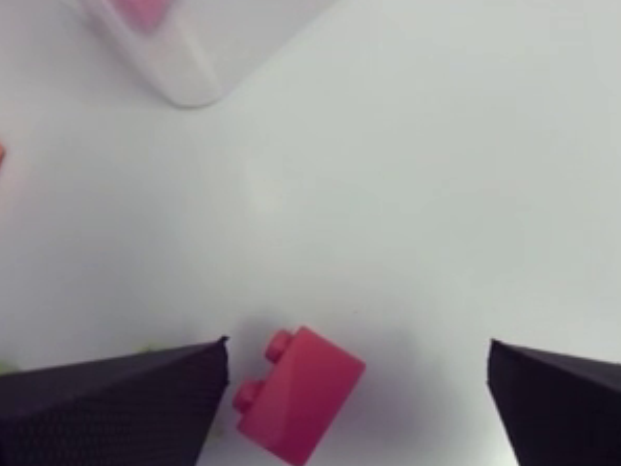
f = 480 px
For my lab report, what is the width of the dark pink brick located at column 302, row 391? [millimetres]
19 millimetres
